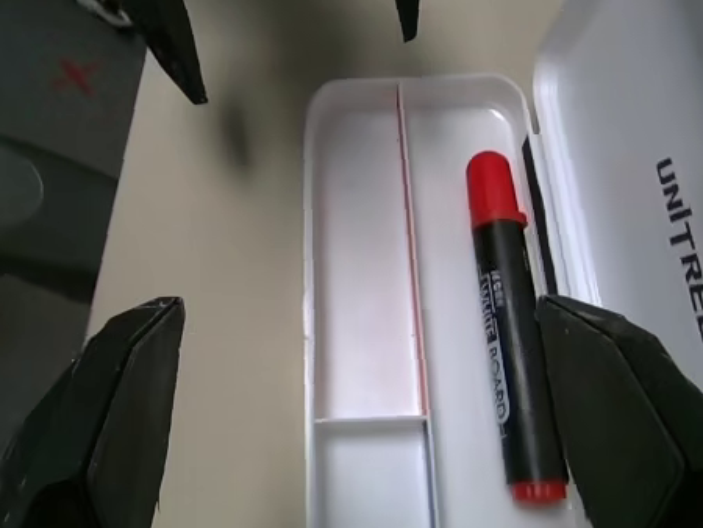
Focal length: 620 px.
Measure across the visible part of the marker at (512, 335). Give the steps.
Physical span ≈ 12.1 cm
Edge pixels: (483, 152), (540, 503)
Span in pixels = √((540 − 483)² + (503 − 152)²) = 356 px
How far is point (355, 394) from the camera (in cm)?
20.5
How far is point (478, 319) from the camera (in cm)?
21.0
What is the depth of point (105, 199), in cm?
43.7
